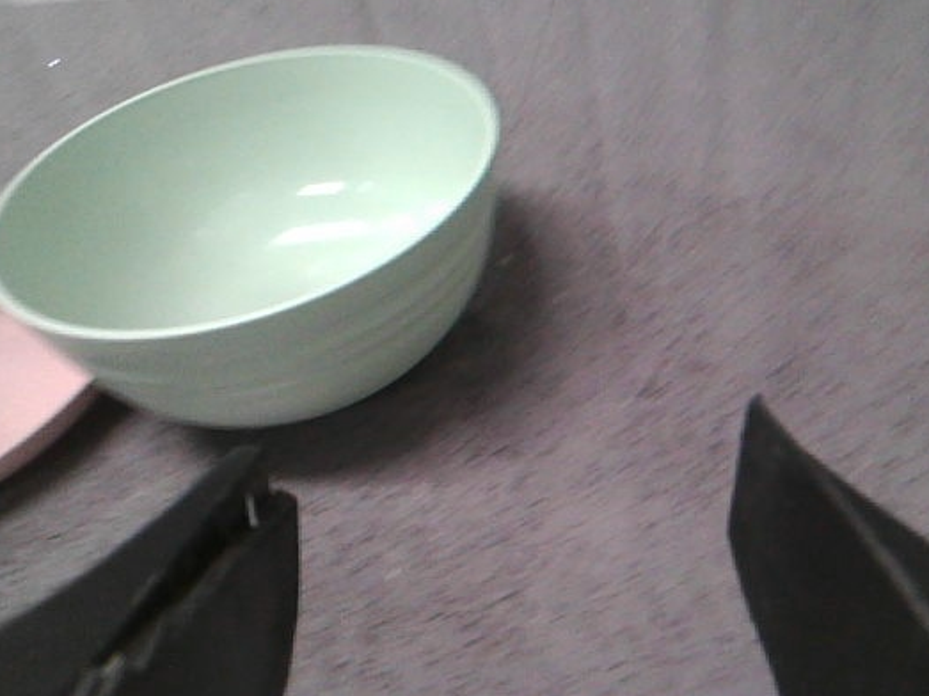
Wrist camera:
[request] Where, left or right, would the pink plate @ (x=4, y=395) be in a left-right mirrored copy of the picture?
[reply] right
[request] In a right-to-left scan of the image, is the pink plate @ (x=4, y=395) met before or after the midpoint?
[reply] after
